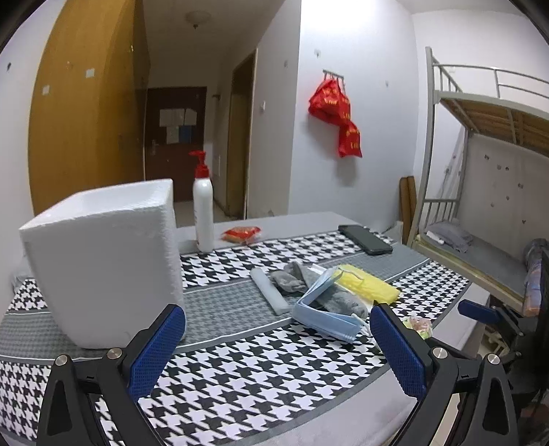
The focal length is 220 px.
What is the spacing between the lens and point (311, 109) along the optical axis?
135.5 centimetres

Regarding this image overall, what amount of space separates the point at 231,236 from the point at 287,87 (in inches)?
54.66

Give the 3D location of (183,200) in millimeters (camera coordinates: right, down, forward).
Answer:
(-1611, -422, 3745)

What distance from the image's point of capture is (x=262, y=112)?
1.819 meters

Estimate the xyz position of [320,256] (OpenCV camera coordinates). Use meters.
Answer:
(0.094, 0.068, 0.452)

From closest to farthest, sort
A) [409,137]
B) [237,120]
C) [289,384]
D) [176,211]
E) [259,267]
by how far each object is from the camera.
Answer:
[289,384] < [259,267] < [409,137] < [237,120] < [176,211]

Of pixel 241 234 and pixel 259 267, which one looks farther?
pixel 241 234

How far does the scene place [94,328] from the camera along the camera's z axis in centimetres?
16.6

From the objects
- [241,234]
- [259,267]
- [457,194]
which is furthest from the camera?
[457,194]

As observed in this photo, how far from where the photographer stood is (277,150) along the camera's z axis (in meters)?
1.647

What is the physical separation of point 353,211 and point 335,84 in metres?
1.074

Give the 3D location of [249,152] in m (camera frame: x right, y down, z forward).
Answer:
(-0.246, -0.710, 2.159)

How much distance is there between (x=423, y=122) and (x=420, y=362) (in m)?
2.739

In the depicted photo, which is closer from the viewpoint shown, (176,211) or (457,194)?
(457,194)

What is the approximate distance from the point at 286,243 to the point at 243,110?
2.630 metres

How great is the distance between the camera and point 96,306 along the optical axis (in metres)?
0.163

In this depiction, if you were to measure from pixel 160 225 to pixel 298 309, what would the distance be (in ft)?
0.580

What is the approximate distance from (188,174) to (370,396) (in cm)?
397.2

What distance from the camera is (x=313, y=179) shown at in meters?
1.598

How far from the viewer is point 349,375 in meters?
0.187

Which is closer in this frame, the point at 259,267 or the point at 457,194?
the point at 259,267

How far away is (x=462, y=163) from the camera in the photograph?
1.583m

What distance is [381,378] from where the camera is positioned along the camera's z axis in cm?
17.7
